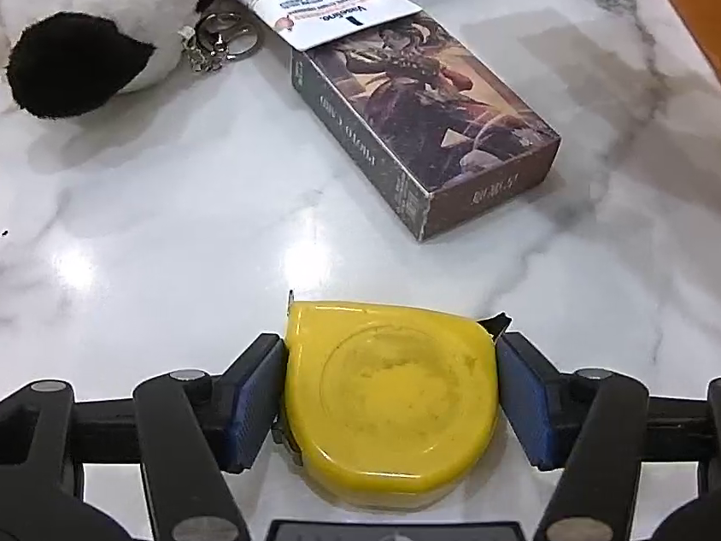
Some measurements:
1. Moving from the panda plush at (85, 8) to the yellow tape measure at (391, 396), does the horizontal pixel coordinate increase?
yes
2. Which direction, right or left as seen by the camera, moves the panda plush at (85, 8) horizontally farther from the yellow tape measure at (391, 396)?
left
